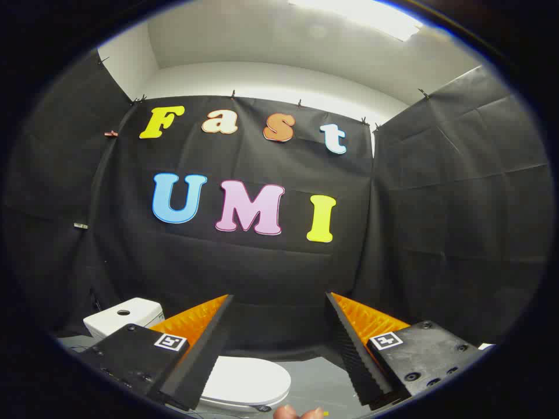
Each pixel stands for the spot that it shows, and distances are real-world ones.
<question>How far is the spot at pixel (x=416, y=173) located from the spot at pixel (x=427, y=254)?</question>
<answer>0.520 m</answer>
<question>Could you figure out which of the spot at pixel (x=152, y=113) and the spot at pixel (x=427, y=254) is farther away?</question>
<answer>the spot at pixel (x=152, y=113)</answer>
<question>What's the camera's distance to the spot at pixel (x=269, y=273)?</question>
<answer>0.977 m</answer>
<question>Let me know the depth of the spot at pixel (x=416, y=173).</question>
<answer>0.865 m</answer>
